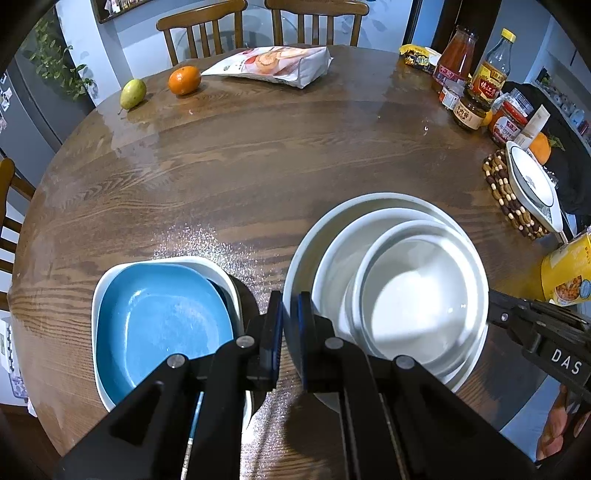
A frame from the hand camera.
Determine whether point column 360, row 132 or point column 112, row 235 is closer to the camera. Answer in a sentence.
=> In this photo, of point column 360, row 132 and point column 112, row 235, the one closer to the camera is point column 112, row 235.
what depth is point column 206, row 265 at
Roughly is fine. Answer in a sentence.
=> Relative to the camera, point column 206, row 265 sits at a depth of 16 centimeters.
How far does the camera sit from point column 411, row 267? Roughly is fine. Answer in a sentence.
=> Relative to the camera, point column 411, row 267 sits at a depth of 13 centimeters.
Give the depth of point column 404, row 144 relative to the camera. Roughly is fine. Answer in a sentence.
=> In this image, the depth of point column 404, row 144 is roughly 26 centimeters.
Pick the farther one: point column 189, row 160 or point column 272, row 222. Answer in a sentence.
=> Between point column 272, row 222 and point column 189, row 160, the one that lies farther from the camera is point column 189, row 160.
Distance, point column 206, row 265 to point column 189, row 160? Roughly is fine. Answer in a sentence.
=> Between point column 206, row 265 and point column 189, row 160, the distance is 15 centimeters.
